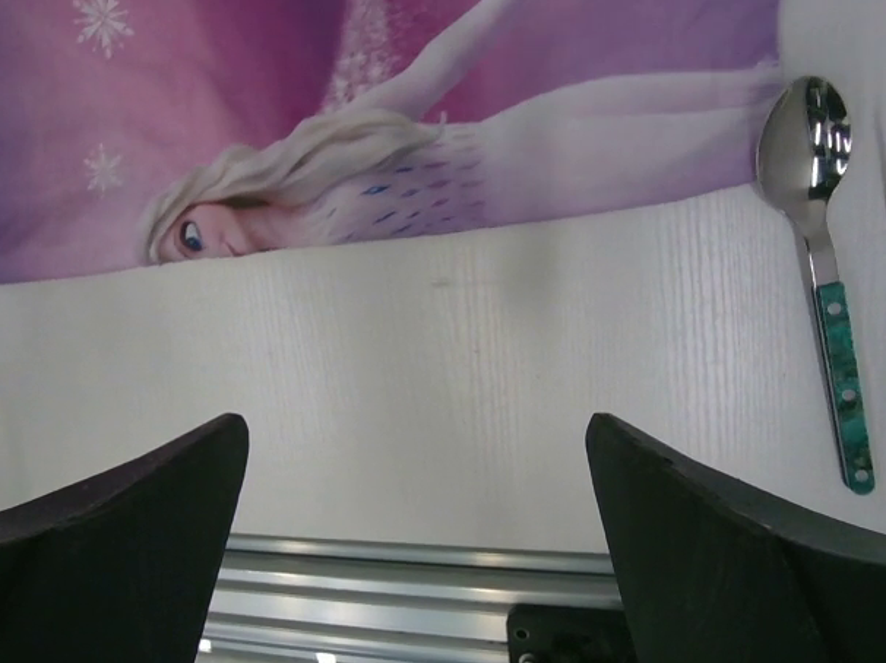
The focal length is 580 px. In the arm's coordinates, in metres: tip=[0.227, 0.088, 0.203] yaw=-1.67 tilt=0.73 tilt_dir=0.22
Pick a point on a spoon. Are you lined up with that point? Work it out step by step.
Spoon: at (839, 368)
Spot straight below the gripper: (509, 321)
Offset right in the image ≈ 0.169 m
Offset up in the image ≈ -0.015 m
Image right, in the arm's axes = (cos(yaw), sin(yaw)) = (cos(-1.67), sin(-1.67)) = (-0.099, -0.995)
Image up, in the arm's axes = (-sin(yaw), cos(yaw)) = (0.995, -0.099)
Move = offset right · image right + offset up · image up = 0.169 · (-0.099, -0.995) + (-0.015) · (0.995, -0.099) = (-0.032, -0.167) m
Goal = tip + move = (0.227, 0.088) + (-0.032, -0.167) = (0.195, -0.079) m
Distance to move = √((-0.032)² + (-0.167)²) = 0.170 m
Lined up (within 0.02 m)? 0.170 ≥ 0.02, so no
